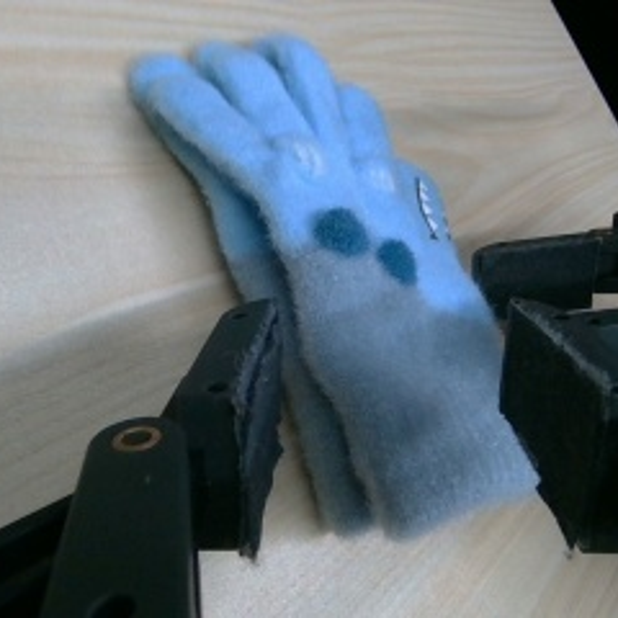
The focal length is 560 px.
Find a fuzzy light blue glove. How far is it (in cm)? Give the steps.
Location: (400, 338)
Edges: (230, 48), (493, 503)
Size in pixels = sqrt((493 - 230)**2 + (503 - 48)**2) = 526 px
Real size ~ 12.8 cm
Distance from the camera = focal length * real size / size in pixels = 560 * 12.8 / 526 = 13.6 cm
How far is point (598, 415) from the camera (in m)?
0.069
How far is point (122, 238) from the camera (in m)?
0.120
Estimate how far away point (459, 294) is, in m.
0.146
